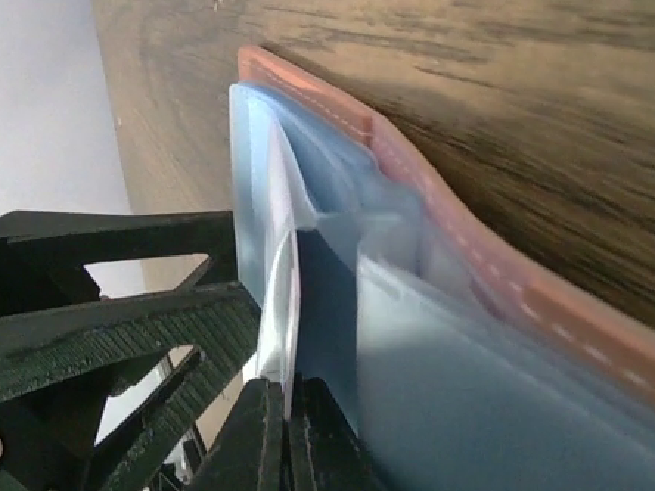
the spot at pixel (331, 114) or the spot at pixel (468, 98) nearer to camera
Reply in plain English.
The spot at pixel (468, 98) is in front.
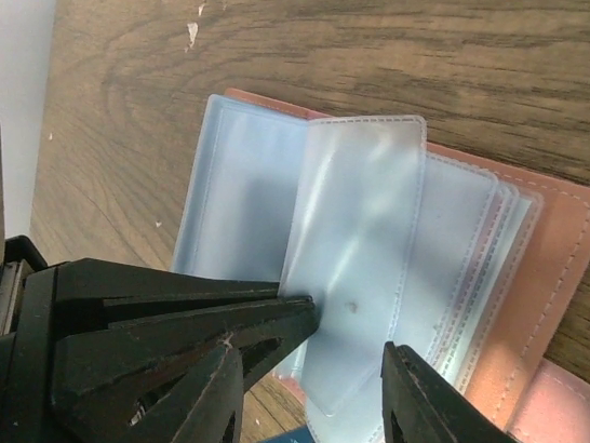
the spot at pixel (82, 5) or the spot at pixel (436, 335) nearer to camera
Reply in plain English.
The spot at pixel (436, 335) is in front.
